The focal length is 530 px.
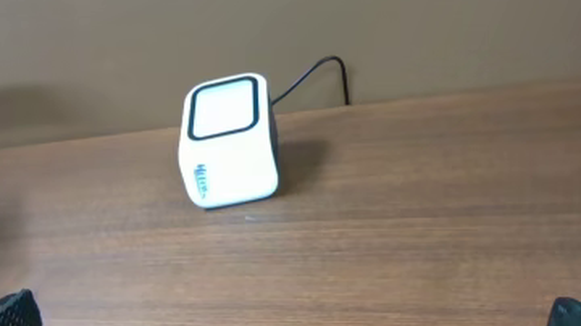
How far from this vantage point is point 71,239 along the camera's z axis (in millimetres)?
521

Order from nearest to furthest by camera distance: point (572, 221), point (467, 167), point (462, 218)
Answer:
point (572, 221), point (462, 218), point (467, 167)

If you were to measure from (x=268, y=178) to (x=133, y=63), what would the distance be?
305 millimetres

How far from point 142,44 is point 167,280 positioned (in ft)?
1.152

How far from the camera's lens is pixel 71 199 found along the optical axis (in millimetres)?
600

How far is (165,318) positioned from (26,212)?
0.993ft

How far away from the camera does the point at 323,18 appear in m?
0.591

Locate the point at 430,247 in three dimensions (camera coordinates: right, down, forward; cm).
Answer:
(10.2, 6.1, 38.6)

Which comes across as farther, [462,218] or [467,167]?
[467,167]

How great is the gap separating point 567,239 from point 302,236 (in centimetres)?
19.5

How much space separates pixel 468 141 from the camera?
50.0 centimetres

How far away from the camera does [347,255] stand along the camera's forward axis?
40.2 centimetres

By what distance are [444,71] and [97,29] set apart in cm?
43.8

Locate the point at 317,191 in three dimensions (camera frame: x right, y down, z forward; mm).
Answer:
(25, 26, 488)

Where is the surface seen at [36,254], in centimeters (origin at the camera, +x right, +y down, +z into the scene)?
(-24.7, 8.8, 51.4)

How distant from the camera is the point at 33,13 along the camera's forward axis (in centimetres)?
67.6

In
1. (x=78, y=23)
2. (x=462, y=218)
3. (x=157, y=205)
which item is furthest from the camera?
(x=78, y=23)

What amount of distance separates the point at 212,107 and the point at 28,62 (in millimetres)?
357

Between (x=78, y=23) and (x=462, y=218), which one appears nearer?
(x=462, y=218)

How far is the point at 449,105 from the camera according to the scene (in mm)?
572

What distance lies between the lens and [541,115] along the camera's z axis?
0.508 m

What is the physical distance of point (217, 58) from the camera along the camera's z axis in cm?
65.0

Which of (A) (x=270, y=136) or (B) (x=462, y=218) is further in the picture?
(A) (x=270, y=136)
